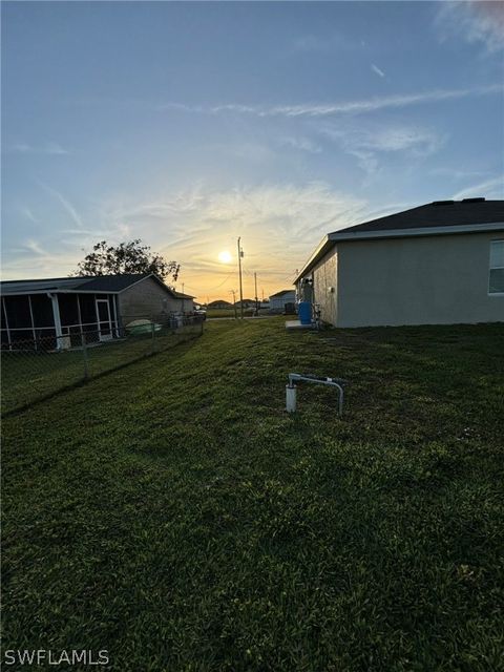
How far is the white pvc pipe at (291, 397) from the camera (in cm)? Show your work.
Edges: (291, 385), (291, 413)
True span ≈ 34.2 cm
Span in the image = 413 − 385 = 28 px
Focal length ≈ 300 px
Depth = focal length × true span / span in the image = 300 × 34.2 / 28 = 366.4 cm
